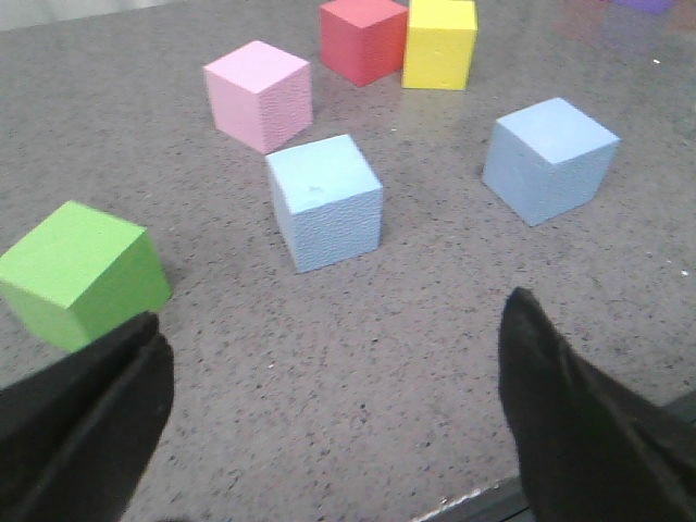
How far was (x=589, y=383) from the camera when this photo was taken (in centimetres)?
8.1

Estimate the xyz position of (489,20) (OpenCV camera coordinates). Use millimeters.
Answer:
(162, -250, 619)

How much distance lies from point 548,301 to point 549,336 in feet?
0.885

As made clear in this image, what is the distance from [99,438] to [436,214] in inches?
13.48

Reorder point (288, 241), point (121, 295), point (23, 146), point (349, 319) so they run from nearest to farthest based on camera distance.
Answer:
1. point (121, 295)
2. point (349, 319)
3. point (288, 241)
4. point (23, 146)

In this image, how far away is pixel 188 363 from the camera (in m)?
0.319

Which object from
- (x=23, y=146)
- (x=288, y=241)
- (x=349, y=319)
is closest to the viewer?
(x=349, y=319)

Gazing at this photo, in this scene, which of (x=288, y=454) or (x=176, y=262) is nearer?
(x=288, y=454)

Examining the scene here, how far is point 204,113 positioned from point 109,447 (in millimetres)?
454

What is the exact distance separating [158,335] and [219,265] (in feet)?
0.922

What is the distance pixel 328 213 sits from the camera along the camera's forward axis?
334 millimetres

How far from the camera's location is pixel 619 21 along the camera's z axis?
2.003ft

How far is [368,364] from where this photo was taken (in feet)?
1.038

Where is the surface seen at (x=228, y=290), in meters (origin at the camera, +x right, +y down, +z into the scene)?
(-0.080, 0.036, 0.356)

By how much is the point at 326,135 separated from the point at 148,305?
21.8cm

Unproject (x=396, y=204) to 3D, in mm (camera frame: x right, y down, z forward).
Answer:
(36, -24, 409)

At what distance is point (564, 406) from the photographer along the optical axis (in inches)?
3.36

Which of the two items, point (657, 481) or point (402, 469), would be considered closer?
point (657, 481)

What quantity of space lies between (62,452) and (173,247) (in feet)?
1.068

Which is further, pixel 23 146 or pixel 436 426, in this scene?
pixel 23 146

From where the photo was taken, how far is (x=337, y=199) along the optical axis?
32.9 centimetres

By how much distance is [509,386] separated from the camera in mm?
103

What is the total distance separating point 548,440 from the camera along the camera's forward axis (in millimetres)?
89
